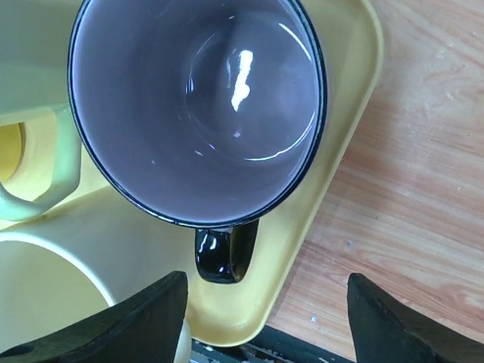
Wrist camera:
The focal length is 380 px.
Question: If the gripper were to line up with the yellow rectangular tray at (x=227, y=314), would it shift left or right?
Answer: left

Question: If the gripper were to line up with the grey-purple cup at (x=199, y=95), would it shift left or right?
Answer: left

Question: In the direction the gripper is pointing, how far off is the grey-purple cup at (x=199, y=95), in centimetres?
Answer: 10.3

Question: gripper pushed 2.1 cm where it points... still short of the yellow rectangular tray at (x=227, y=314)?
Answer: Yes

